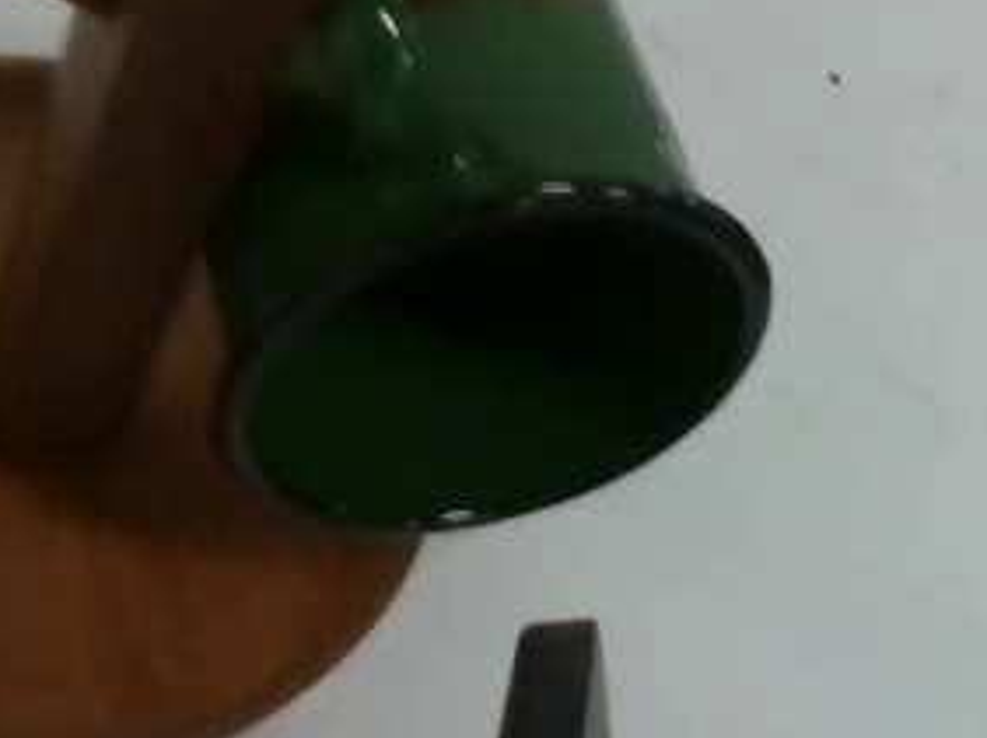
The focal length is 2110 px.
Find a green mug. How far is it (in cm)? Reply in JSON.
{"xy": [481, 285], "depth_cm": 39.3}
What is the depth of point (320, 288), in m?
0.309
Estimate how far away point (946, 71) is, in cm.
55.6
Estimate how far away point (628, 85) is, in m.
0.341
